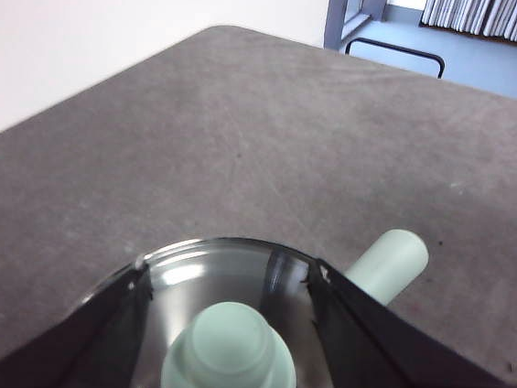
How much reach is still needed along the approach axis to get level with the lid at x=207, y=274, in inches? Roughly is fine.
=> Approx. 4 inches
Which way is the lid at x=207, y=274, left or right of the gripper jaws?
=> Left
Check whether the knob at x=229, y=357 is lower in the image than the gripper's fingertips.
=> Yes
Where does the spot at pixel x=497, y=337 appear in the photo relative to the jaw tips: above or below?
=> Below
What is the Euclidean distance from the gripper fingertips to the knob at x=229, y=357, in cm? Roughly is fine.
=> Approx. 4 centimetres
